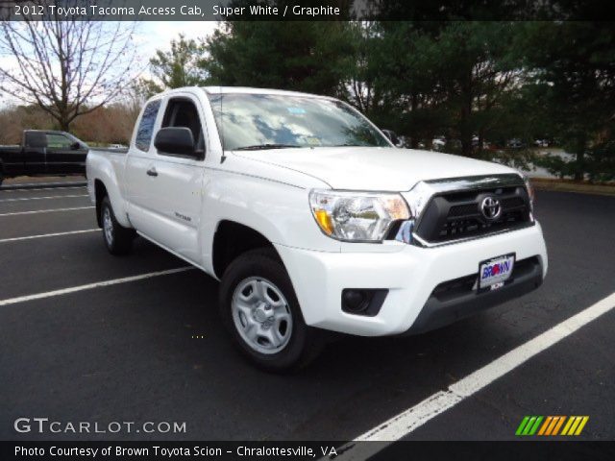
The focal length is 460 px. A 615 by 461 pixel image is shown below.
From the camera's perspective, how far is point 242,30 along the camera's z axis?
18.9 m

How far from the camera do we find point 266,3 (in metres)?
19.0

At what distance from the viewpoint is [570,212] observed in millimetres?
9031

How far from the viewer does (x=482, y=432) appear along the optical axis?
95.0 inches

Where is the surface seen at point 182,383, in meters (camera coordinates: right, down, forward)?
(-0.79, 0.96, 2.88)

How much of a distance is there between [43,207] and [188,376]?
29.1 ft

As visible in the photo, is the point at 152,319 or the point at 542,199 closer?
the point at 152,319

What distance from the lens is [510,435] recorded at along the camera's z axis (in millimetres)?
2400

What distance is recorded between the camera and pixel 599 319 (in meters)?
3.79

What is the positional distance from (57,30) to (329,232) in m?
20.0

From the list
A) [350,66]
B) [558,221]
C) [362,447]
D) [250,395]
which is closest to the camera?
[362,447]

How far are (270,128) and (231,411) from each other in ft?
6.81

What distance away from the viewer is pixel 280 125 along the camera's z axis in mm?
3652

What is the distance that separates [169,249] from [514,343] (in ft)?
9.62

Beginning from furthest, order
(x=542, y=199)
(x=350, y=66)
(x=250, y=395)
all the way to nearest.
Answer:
(x=350, y=66)
(x=542, y=199)
(x=250, y=395)

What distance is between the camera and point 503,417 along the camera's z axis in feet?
8.34

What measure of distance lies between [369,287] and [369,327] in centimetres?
23

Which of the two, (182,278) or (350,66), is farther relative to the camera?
(350,66)

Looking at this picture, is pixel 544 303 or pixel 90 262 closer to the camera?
pixel 544 303

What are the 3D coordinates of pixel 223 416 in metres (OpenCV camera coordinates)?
(-0.47, 1.03, 2.56)

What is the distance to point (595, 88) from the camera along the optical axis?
441 inches

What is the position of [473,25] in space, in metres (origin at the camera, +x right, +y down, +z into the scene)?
(4.36, -5.40, 12.11)

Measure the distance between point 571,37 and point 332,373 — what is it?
33.8 ft
